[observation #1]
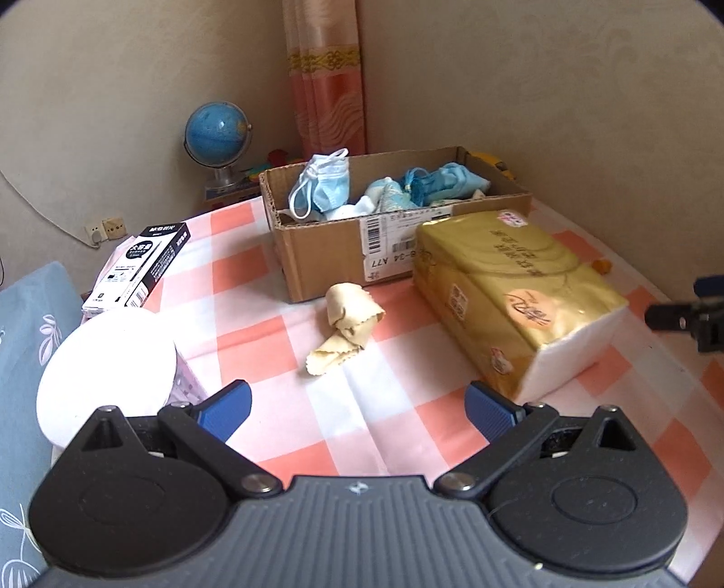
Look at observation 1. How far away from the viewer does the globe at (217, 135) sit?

85 cm.

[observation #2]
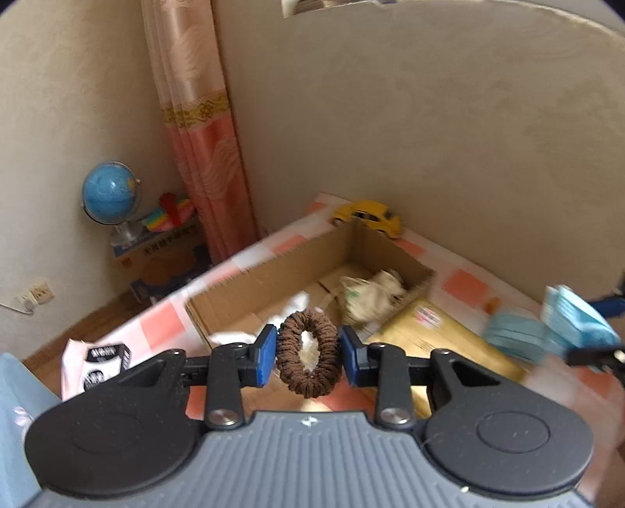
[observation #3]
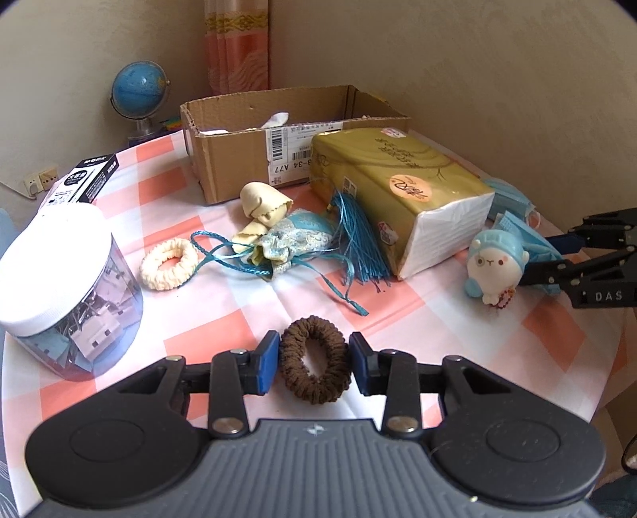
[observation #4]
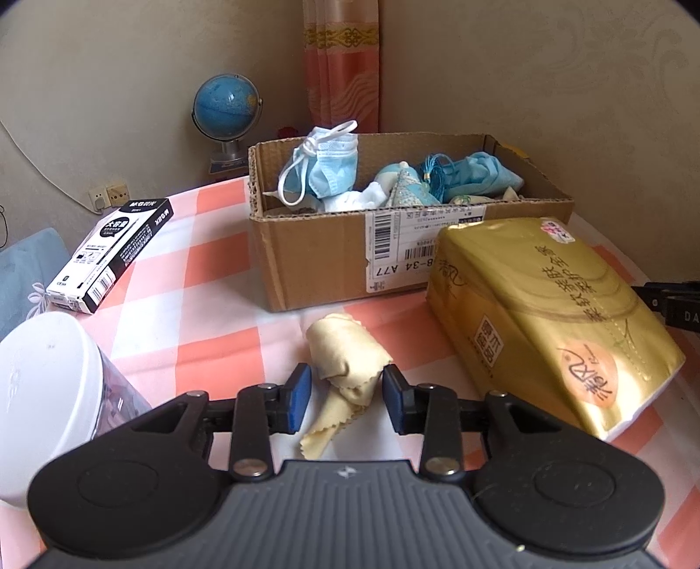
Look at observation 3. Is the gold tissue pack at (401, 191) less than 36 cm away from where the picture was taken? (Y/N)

Y.

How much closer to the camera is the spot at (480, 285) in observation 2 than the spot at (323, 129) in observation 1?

43 cm.

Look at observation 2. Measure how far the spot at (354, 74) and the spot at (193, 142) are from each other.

47 cm.

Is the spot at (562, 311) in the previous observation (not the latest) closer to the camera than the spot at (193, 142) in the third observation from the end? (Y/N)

Y.

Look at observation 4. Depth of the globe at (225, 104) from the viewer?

77 cm.

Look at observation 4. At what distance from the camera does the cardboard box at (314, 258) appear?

18 cm.

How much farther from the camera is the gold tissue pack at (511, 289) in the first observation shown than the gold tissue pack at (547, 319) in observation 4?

6 cm.

